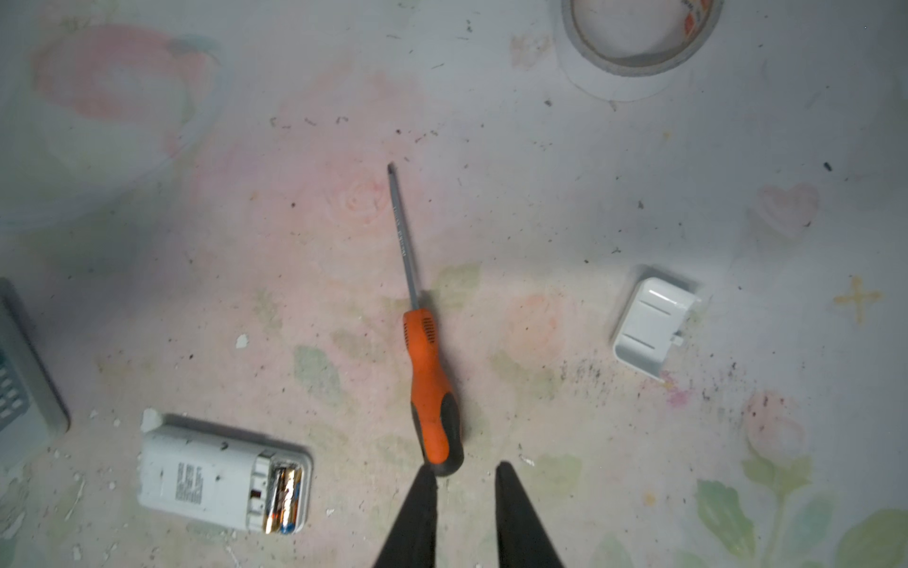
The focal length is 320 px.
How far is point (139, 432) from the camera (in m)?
0.26
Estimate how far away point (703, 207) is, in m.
0.21
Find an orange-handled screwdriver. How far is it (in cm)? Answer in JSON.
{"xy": [429, 393], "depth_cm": 20.3}
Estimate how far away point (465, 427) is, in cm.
22.7
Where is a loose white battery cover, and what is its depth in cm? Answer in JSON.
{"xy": [650, 327], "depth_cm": 21.1}
